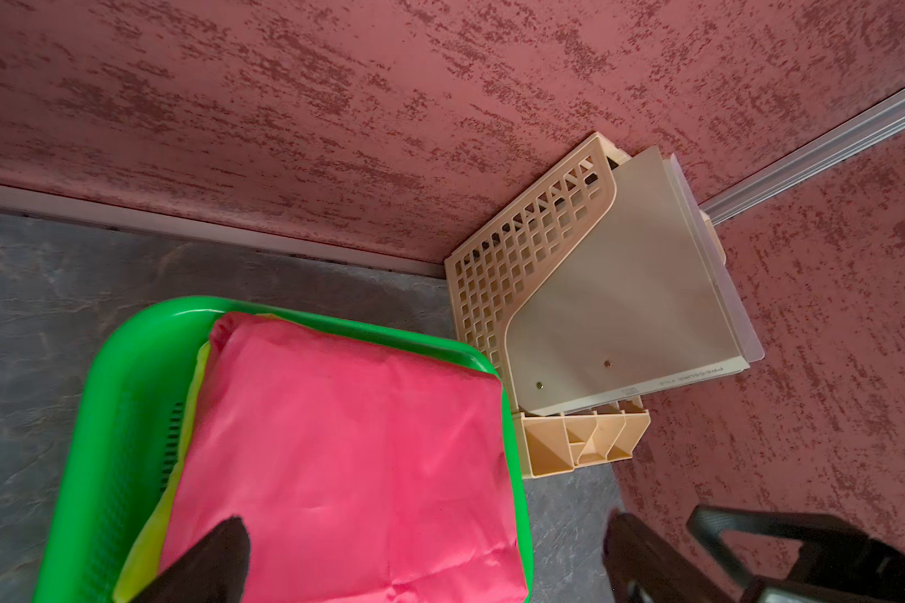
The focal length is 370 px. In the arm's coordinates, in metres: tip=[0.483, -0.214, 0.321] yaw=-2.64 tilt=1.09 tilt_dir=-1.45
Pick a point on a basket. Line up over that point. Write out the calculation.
Basket: pixel (90, 481)
Where the gripper would land: (216, 536)
Offset right in the image ~ -0.089 m
Offset up in the image ~ 0.026 m
Image right, in the arm's axes = (cos(yaw), sin(yaw)) = (cos(-2.64), sin(-2.64)) = (-0.877, -0.481)
Image up, in the arm's axes = (-sin(yaw), cos(yaw)) = (0.481, -0.877)
Move = offset right * image right + offset up * image up = -0.089 * (-0.877, -0.481) + 0.026 * (0.481, -0.877) = (0.091, 0.020) m
Goal = tip + move = (0.483, -0.214) + (0.091, 0.020) = (0.574, -0.194) m
Distance to move = sqrt(0.091**2 + 0.020**2) = 0.093 m
Lined up before moving (within 0.02 m)? 0.093 >= 0.02, so no
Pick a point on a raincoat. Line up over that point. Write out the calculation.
Raincoat: pixel (347, 481)
Where the gripper would land: (216, 536)
Offset right in the image ~ 0.058 m
Offset up in the image ~ 0.033 m
Image right, in the arm's axes = (cos(yaw), sin(yaw)) = (cos(-2.64), sin(-2.64)) = (-0.877, -0.481)
Image up, in the arm's axes = (-sin(yaw), cos(yaw)) = (0.481, -0.877)
Move = offset right * image right + offset up * image up = 0.058 * (-0.877, -0.481) + 0.033 * (0.481, -0.877) = (-0.035, -0.057) m
Goal = tip + move = (0.483, -0.214) + (-0.035, -0.057) = (0.448, -0.271) m
Distance to move = sqrt((-0.035)**2 + (-0.057)**2) = 0.067 m
Lined up before moving (within 0.02 m)? 0.067 >= 0.02, so no
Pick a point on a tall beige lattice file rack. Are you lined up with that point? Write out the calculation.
Tall beige lattice file rack: pixel (520, 269)
Where the gripper would land: (216, 536)
Offset right in the image ~ 0.260 m
Offset up in the image ~ 0.282 m
Image right, in the arm's axes = (cos(yaw), sin(yaw)) = (cos(-2.64), sin(-2.64)) = (-0.877, -0.481)
Image up, in the arm's axes = (-sin(yaw), cos(yaw)) = (0.481, -0.877)
Move = offset right * image right + offset up * image up = 0.260 * (-0.877, -0.481) + 0.282 * (0.481, -0.877) = (-0.092, -0.372) m
Goal = tip + move = (0.483, -0.214) + (-0.092, -0.372) = (0.391, -0.586) m
Distance to move = sqrt((-0.092)**2 + (-0.372)**2) = 0.383 m
Lined up (within 0.02 m)? 0.383 >= 0.02, so no
